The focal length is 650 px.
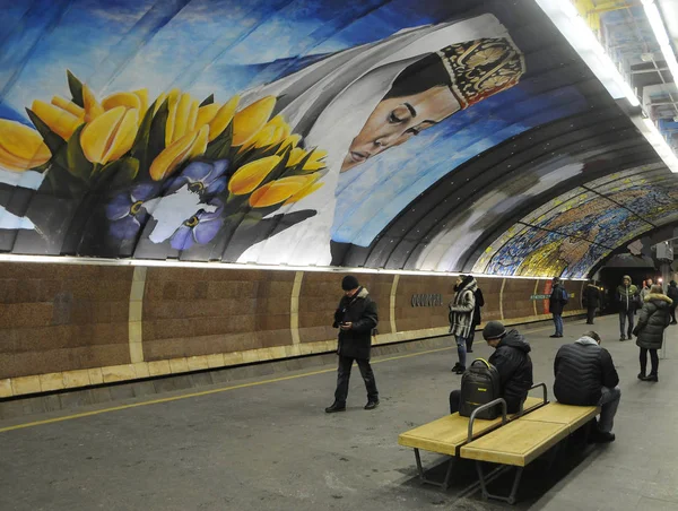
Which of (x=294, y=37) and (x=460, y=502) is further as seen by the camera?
(x=294, y=37)

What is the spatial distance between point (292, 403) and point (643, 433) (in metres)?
4.25

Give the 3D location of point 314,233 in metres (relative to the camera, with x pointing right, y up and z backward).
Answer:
(-0.52, 0.47, -13.88)

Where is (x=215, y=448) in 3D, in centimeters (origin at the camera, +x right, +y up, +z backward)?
(-118, -184, -624)

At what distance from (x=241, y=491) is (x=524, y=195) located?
17.4 metres

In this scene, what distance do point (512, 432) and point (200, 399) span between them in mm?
5165

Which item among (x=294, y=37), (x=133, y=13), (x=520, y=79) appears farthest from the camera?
(x=520, y=79)

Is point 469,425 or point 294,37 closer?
point 469,425

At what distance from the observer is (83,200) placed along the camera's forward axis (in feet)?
29.2

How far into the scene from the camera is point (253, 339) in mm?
12367

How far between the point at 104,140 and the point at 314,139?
3997mm

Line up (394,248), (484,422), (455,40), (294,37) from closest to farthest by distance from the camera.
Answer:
(484,422), (294,37), (455,40), (394,248)

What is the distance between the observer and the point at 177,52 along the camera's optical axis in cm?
783

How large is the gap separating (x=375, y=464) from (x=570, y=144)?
13307mm

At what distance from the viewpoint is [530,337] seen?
20.7 m

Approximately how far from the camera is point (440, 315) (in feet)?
66.1

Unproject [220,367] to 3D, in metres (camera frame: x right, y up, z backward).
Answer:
(-2.04, -1.95, -11.33)

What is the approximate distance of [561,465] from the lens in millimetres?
5688

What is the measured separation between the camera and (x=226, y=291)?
39.0 ft

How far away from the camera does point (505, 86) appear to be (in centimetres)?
1230

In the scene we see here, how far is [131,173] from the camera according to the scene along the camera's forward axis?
9109 mm

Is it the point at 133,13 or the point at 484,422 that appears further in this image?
the point at 133,13

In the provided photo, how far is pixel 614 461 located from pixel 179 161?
685 centimetres
